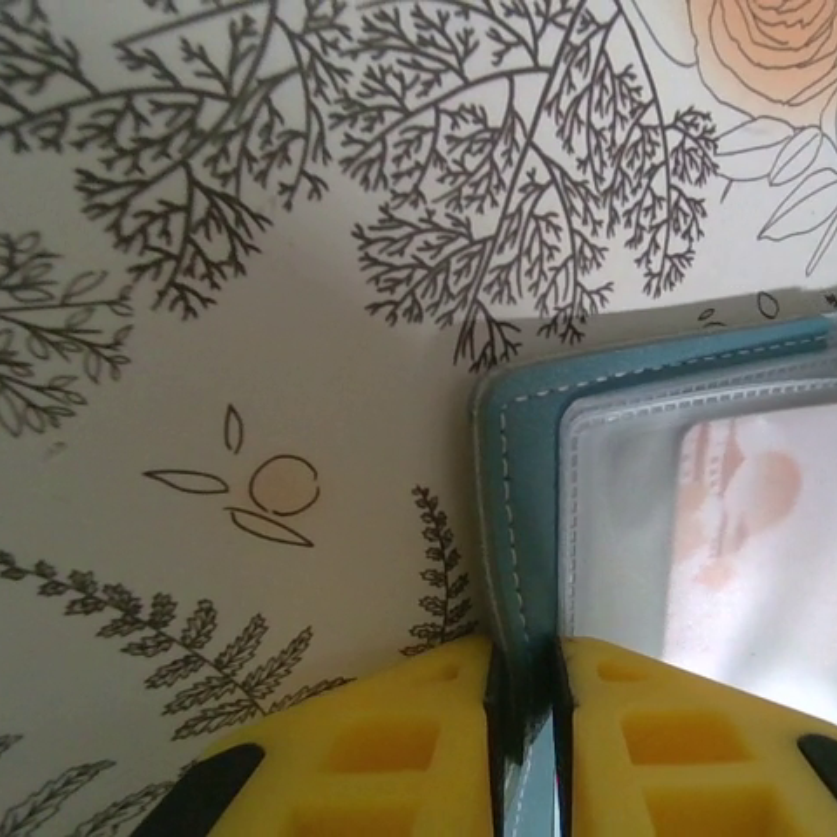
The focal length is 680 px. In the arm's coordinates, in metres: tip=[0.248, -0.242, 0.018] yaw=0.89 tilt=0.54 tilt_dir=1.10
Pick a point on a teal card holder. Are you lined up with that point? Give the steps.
Teal card holder: at (499, 457)
Spot straight below the gripper: (529, 668)
Error right in the image ≈ -0.004 m
Error up in the image ≈ 0.032 m
Image right, in the arm's axes = (cos(yaw), sin(yaw)) = (cos(0.89), sin(0.89)) = (0.629, 0.777)
Image up, in the arm's axes = (-sin(yaw), cos(yaw)) = (-0.777, 0.629)
Move = error right · image right + error up · image up = -0.004 · (0.629, 0.777) + 0.032 · (-0.777, 0.629) = (-0.027, 0.017) m
Goal = tip + move = (0.248, -0.242) + (-0.027, 0.017) = (0.221, -0.225) m
Length of the move = √((-0.027)² + 0.017²) = 0.032 m
Lined up (within 0.02 m)? 0.032 ≥ 0.02, so no
